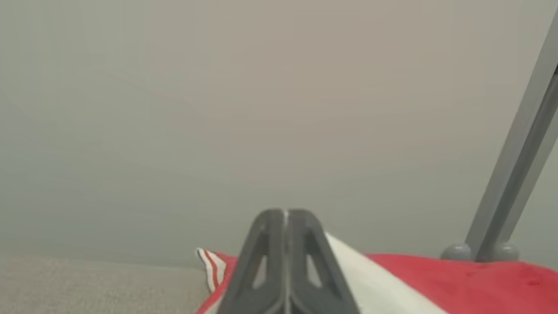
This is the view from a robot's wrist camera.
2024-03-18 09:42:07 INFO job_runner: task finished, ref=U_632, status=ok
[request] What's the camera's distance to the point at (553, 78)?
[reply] The point at (553, 78) sits about 58.7 cm away.
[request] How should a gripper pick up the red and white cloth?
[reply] Pinch a loose fold or edge gently and lift it slowly so it doesn't snag.
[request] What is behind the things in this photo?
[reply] A plain, pale wall-like surface fills most of the background.
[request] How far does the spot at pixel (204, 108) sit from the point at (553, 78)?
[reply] It's about 42.0 cm.
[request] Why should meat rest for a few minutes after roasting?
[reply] Resting helps the meat hold on to its juices when it is cut.
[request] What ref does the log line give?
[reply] U_632
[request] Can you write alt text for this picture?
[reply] A grey gripper points toward red and white fabric in front of a plain pale background.
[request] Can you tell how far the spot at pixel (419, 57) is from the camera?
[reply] Depth: 55.1 cm.
